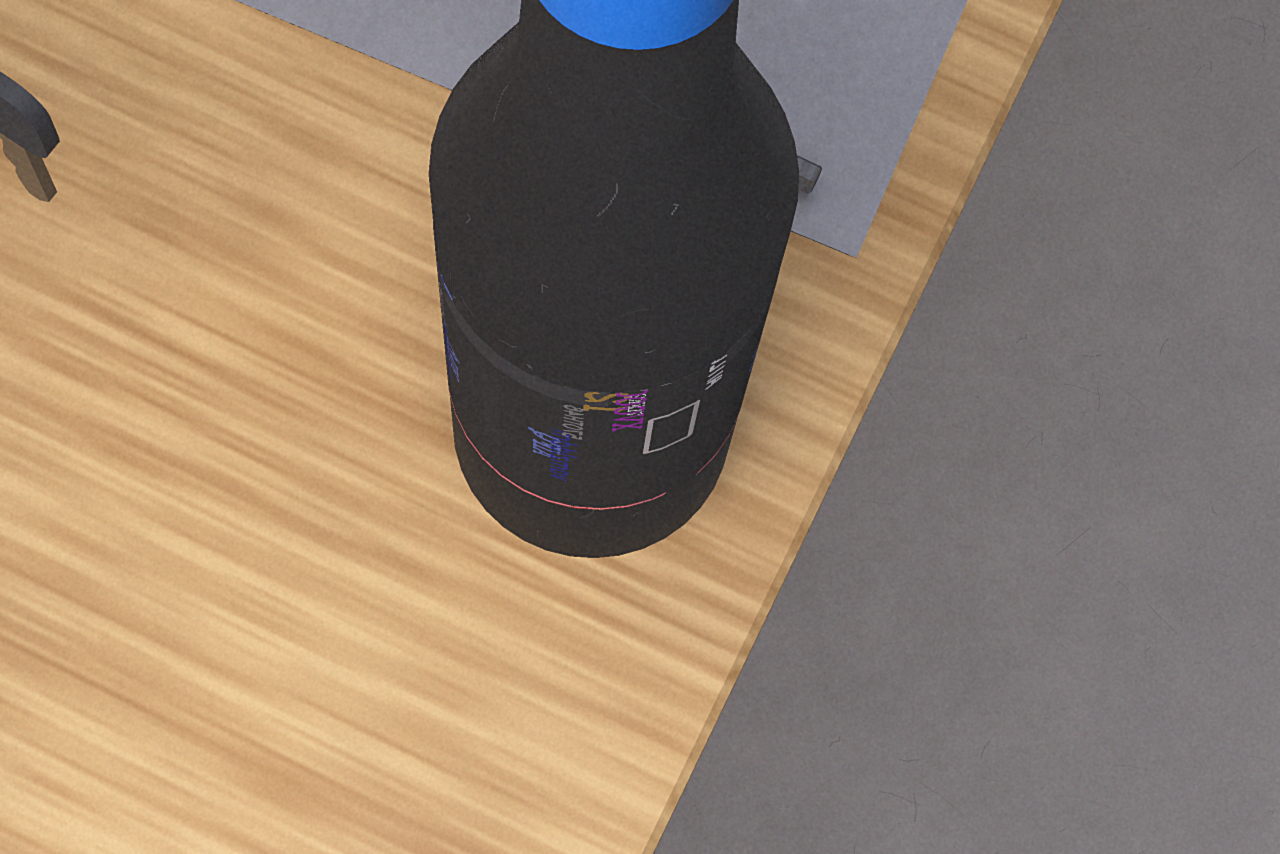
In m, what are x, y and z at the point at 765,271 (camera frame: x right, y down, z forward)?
(0.020, -0.025, 0.386)

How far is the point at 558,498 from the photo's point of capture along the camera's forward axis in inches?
18.58

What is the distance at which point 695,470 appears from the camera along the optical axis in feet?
1.558

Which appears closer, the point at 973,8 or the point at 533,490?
the point at 533,490

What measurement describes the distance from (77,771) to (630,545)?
0.403 ft

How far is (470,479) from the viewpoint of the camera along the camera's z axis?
1.669ft

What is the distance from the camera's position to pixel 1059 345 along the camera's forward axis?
53.13 inches

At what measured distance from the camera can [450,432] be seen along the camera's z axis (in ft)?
1.710

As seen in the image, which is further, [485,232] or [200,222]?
[200,222]

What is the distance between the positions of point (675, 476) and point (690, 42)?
0.529 ft

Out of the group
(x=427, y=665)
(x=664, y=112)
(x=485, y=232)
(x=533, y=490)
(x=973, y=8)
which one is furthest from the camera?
(x=973, y=8)

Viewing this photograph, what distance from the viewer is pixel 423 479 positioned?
51.8 cm

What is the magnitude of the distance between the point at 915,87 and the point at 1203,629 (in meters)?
0.815

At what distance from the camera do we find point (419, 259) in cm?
53.2

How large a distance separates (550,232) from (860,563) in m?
0.959

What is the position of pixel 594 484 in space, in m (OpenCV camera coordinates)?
(-0.009, 0.011, 0.459)

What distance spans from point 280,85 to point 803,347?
0.431 feet

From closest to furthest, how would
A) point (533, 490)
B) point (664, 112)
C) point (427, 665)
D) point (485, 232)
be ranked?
point (664, 112) → point (485, 232) → point (533, 490) → point (427, 665)

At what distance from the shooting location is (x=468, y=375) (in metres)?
0.436

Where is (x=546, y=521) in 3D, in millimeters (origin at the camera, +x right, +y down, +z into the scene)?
(-19, 19, 491)

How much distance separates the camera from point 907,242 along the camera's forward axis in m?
0.539

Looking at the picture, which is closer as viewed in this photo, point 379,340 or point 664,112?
point 664,112

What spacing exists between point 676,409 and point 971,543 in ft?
2.988
